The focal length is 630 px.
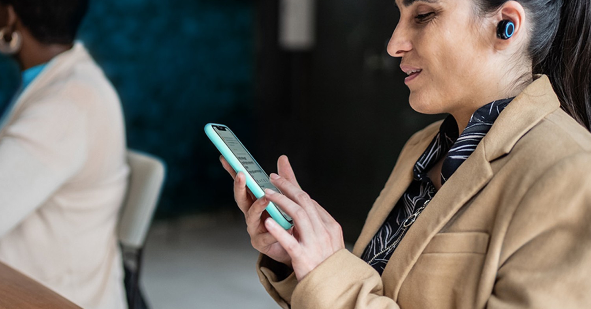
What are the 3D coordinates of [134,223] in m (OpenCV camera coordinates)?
(-0.42, 0.18, 1.64)

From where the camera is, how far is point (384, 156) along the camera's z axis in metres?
3.54

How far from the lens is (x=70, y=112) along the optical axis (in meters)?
1.49

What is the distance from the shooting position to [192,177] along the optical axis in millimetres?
4299

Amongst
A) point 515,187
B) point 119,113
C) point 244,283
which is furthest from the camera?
point 244,283

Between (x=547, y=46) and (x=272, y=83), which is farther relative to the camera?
(x=272, y=83)

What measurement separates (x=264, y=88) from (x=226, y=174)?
67 centimetres

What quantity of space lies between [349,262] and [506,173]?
0.75 ft

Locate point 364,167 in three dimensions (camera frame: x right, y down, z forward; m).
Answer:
(0.40, 0.07, 3.65)

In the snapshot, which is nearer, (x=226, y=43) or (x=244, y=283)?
(x=244, y=283)

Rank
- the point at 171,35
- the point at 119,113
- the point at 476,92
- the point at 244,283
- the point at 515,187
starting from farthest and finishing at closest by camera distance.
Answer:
the point at 171,35 > the point at 244,283 > the point at 119,113 > the point at 476,92 > the point at 515,187

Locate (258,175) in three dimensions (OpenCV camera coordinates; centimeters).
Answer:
(-6, 3, 94)

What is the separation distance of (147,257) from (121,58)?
1214 mm

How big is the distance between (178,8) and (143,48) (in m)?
0.36

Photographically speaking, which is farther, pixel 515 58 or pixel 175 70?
pixel 175 70

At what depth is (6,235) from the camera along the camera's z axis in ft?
4.94

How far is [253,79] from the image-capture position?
14.8ft

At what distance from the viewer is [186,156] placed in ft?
13.9

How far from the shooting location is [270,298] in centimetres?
304

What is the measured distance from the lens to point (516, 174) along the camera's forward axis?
79cm

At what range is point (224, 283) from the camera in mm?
3266

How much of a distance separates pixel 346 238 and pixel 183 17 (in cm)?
174

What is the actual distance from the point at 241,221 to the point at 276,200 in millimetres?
3700
